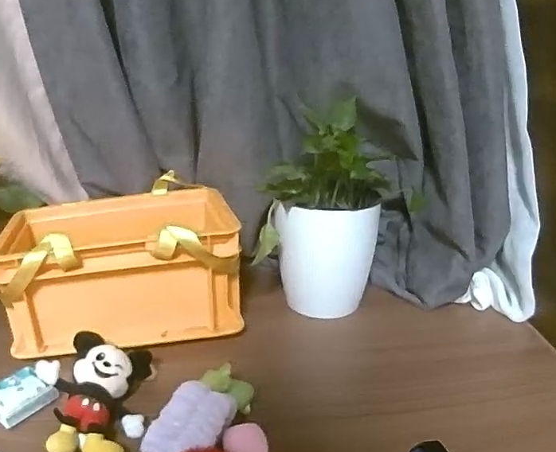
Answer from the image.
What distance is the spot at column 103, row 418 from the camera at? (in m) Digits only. 0.405
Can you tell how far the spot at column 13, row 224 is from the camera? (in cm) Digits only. 57.3
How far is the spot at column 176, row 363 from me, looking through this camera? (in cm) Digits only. 52.9
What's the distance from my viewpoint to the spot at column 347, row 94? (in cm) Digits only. 64.2
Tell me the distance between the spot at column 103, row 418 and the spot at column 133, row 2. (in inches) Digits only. 20.4
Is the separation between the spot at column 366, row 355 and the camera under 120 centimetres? Yes
